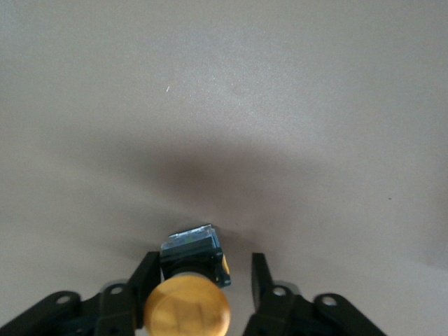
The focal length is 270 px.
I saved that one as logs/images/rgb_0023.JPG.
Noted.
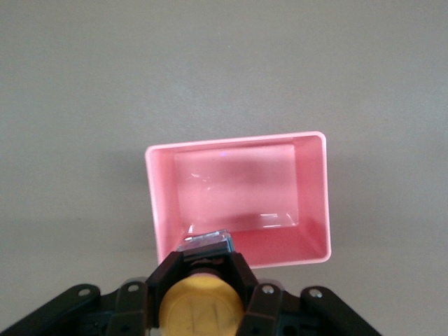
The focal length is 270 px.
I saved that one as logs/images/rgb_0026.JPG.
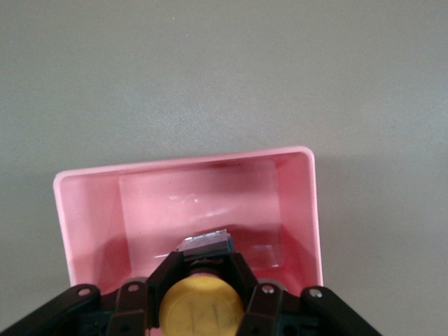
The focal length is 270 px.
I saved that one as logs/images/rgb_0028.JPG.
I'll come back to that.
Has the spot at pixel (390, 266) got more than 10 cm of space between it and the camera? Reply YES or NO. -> YES
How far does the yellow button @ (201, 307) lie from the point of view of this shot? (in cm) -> roughly 11.3 cm
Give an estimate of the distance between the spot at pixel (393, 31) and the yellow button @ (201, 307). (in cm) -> roughly 24.5 cm
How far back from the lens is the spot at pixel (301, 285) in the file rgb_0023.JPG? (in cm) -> roughly 20.2 cm
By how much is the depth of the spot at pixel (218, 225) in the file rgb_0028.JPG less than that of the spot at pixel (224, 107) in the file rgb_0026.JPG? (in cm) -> 6.0 cm
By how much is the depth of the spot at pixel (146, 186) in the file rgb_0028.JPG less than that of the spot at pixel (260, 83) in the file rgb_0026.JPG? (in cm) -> 6.1 cm
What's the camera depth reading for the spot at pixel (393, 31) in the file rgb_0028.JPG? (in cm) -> roughly 21.6 cm
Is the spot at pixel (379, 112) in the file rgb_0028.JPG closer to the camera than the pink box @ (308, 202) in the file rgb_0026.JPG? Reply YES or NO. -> YES
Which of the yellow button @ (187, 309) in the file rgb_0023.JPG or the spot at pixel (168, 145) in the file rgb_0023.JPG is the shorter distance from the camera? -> the yellow button @ (187, 309) in the file rgb_0023.JPG
